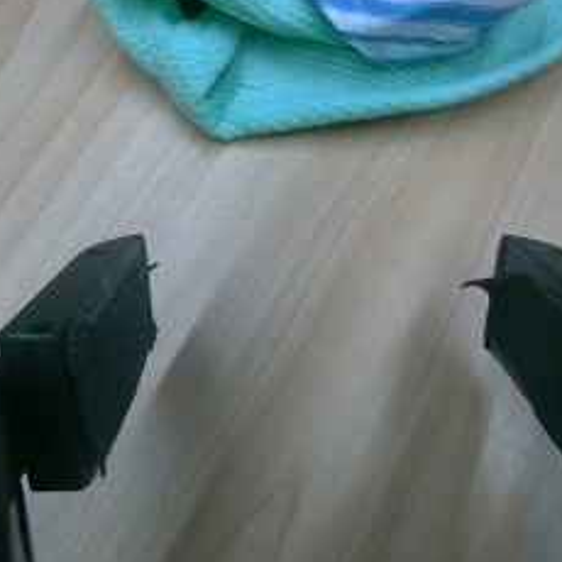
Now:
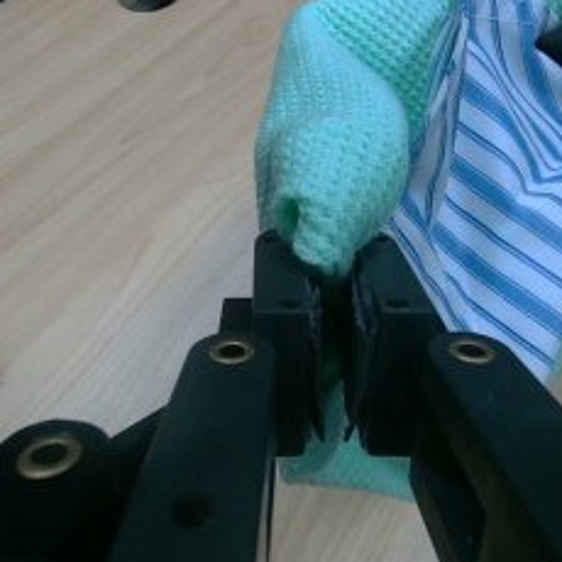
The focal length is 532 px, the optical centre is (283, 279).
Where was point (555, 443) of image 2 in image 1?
on the gripper
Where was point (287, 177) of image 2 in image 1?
moved
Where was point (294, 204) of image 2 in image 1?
moved
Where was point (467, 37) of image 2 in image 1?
out of view
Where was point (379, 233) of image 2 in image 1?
moved
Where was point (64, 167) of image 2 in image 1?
out of view
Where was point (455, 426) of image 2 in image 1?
on the gripper
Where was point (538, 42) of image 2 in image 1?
moved
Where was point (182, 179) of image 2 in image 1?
out of view
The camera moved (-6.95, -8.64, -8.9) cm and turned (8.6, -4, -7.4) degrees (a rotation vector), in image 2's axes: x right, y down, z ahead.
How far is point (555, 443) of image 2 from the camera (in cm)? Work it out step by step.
In image 1: it moves with the camera, so can't triangulate
Estimated depth ≈ 5.7 cm
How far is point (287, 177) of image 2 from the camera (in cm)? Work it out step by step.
In image 1: it moved, so can't triangulate
Estimated depth ≈ 9.7 cm
